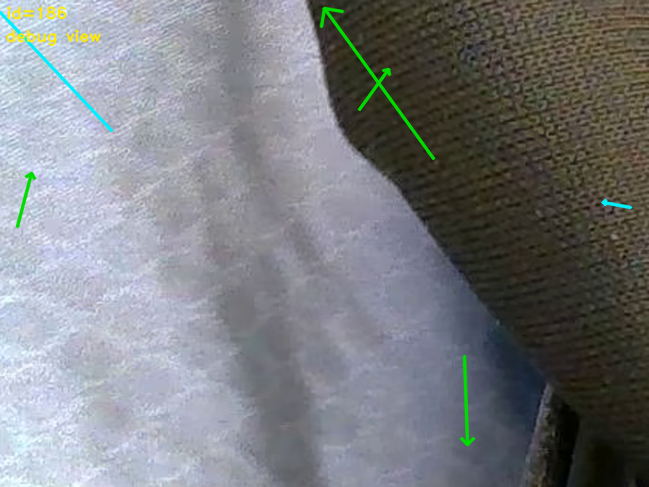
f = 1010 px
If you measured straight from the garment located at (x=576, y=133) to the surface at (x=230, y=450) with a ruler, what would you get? around 8.1 cm
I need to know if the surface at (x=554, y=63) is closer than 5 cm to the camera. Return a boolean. false
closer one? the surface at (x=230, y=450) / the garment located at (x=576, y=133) the garment located at (x=576, y=133)
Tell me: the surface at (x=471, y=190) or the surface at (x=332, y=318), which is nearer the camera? the surface at (x=471, y=190)
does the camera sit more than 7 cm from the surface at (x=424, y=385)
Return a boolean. true
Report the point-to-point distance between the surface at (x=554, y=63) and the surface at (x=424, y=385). around 7.3 cm
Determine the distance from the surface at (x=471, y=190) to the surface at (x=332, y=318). around 6.2 cm
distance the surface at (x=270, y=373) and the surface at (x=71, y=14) around 5.9 cm
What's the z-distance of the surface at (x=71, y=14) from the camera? around 16.0 cm
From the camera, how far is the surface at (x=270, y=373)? around 14.8 cm
